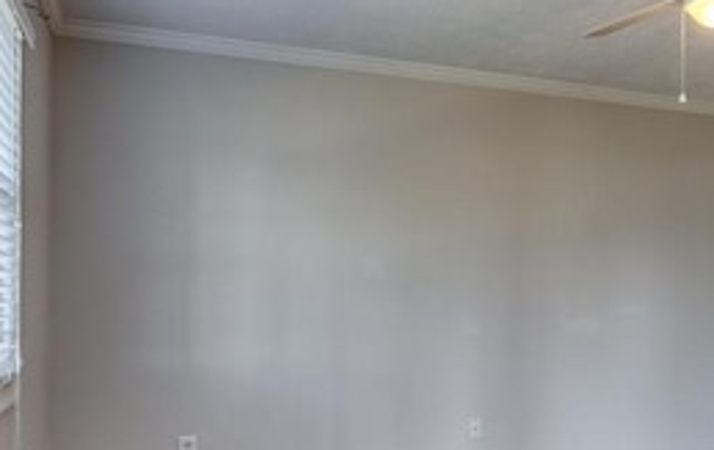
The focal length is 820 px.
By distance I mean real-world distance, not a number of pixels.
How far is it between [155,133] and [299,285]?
1021 millimetres

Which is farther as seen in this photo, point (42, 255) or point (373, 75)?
point (373, 75)

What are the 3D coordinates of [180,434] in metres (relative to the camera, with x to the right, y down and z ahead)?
(-0.83, 1.04, 4.29)

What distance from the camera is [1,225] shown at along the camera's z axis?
9.57 feet

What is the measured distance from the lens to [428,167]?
4688 millimetres

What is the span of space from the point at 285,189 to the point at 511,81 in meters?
1.46

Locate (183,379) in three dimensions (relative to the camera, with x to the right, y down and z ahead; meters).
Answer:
(-0.82, 0.77, 4.30)

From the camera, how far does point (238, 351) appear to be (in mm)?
4375

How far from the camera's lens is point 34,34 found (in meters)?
3.52

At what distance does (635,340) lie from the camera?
16.4 feet

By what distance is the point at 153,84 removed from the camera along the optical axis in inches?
172

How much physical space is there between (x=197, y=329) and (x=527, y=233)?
6.31ft

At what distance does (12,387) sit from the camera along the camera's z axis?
119 inches

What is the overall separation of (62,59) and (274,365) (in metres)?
1.78

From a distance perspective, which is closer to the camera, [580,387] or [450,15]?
[450,15]

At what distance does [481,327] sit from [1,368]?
8.58 feet

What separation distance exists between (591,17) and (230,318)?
2.31m

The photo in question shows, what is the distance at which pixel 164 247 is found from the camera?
171 inches

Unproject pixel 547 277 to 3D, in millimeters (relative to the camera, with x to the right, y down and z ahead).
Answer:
(1163, 318, 4864)

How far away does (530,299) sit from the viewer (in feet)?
15.8

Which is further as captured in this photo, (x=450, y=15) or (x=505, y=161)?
(x=505, y=161)
